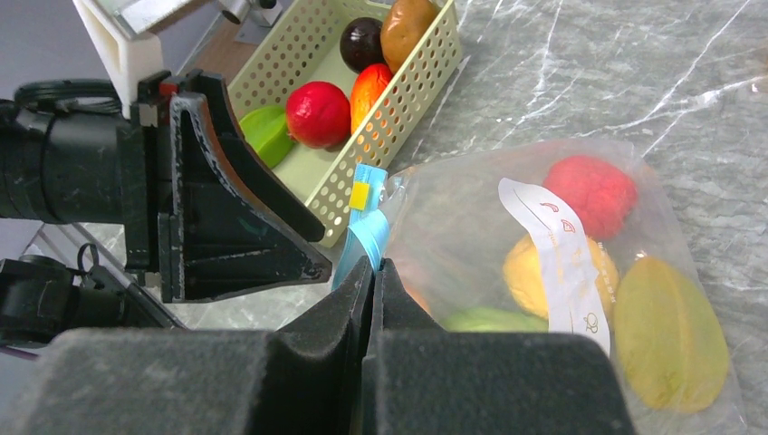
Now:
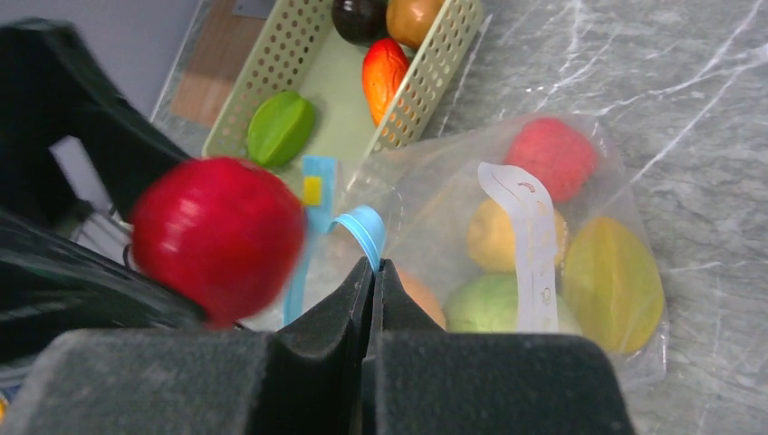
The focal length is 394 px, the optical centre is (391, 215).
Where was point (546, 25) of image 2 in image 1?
[517, 67]
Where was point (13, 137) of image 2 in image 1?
moved
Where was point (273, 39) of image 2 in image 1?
[267, 57]
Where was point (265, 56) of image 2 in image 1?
[258, 71]
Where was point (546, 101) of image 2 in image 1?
[514, 130]
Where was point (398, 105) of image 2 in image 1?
[375, 117]
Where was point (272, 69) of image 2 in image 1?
[262, 84]
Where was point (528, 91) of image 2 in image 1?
[498, 121]
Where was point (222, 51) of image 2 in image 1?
[218, 71]
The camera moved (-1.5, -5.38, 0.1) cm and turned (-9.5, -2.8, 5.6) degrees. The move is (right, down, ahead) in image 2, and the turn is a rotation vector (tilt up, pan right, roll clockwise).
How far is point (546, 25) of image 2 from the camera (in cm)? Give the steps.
Match in image 1: (517, 67)
Lens distortion: small
With the camera's turn undone = (517, 67) rotated by (9.5, 2.8, -5.6) degrees = (530, -31)
Shift in y = -31 - 25 = -56 px
Pixels from centre = -31 - 215 = -246 px
Depth = (focal length · move down - pixels from centre · move ahead) / shift = (394 · (-5.38) - (-246) · 0.1) / (-56) = (-2119.72 - (-24.6)) / (-56) = -2095.12 / (-56) = 37.4 cm
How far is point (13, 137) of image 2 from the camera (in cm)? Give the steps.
Match in image 1: it moved, so can't triangulate
Depth by eye ≈ 15.9 cm
